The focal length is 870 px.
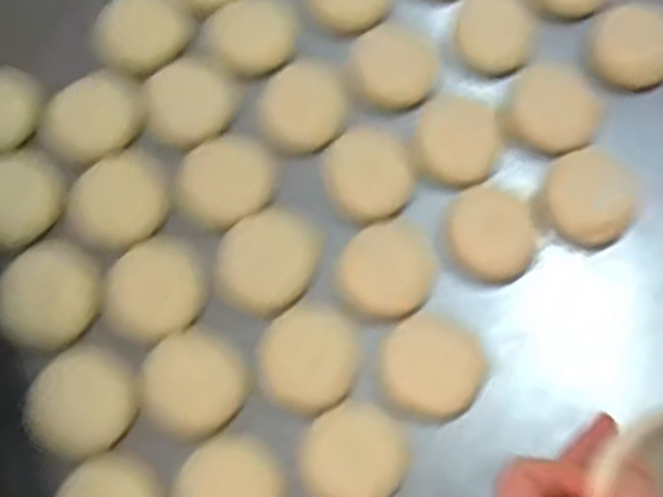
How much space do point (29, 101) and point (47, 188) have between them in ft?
0.229

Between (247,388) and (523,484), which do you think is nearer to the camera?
(523,484)

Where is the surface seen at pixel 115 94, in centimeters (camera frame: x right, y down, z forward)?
(-16.2, -11.6, 65.5)

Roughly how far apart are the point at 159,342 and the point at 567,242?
0.290 m

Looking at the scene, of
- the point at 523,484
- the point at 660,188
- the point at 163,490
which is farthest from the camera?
the point at 660,188

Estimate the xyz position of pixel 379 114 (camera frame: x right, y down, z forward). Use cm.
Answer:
(3.6, -10.1, 65.0)

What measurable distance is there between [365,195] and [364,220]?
0.061 feet

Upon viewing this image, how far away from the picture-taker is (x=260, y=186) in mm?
621

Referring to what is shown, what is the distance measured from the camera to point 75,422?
572 mm

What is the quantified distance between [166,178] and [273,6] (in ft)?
0.540

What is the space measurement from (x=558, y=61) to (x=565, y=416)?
0.858ft

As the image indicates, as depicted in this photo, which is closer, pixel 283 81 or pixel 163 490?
pixel 163 490

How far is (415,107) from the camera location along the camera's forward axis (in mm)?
648

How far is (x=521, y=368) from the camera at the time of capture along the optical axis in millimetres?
592

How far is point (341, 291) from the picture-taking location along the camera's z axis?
603 mm

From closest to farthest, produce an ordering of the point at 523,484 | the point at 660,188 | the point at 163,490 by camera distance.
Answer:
the point at 523,484 → the point at 163,490 → the point at 660,188

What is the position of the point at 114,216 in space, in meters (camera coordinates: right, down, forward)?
(-0.154, -0.023, 0.618)

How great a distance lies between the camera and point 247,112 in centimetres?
65.4

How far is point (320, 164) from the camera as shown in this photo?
0.628 meters

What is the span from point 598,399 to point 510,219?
0.450 ft

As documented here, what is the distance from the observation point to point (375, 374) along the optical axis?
1.922 ft

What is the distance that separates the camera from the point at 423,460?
568 millimetres

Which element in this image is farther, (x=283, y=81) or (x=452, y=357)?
(x=283, y=81)
